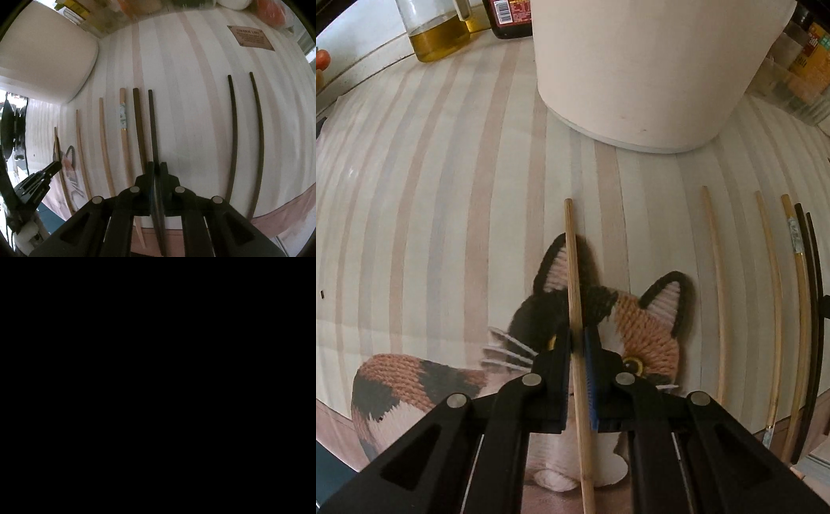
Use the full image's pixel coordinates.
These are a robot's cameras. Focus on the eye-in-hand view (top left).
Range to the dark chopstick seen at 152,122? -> Roughly 5.2 in
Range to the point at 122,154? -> Roughly 5.5 in
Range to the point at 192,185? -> Roughly 4.6 in
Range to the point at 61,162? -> Roughly 7.1 in
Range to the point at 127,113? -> Roughly 5.5 in
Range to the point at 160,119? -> Roughly 5.1 in
